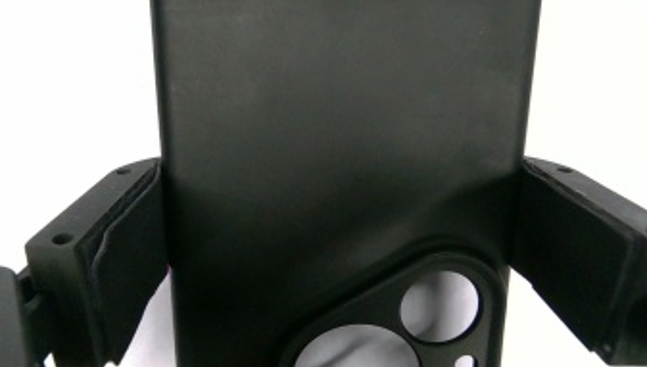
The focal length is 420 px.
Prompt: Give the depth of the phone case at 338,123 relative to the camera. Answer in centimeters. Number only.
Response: 8.0

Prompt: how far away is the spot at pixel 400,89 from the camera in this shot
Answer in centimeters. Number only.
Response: 8.0

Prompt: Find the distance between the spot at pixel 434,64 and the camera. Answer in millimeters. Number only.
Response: 80

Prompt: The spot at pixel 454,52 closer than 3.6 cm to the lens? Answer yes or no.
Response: no

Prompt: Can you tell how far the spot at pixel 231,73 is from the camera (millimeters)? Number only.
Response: 77

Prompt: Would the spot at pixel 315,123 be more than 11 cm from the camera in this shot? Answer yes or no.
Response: no

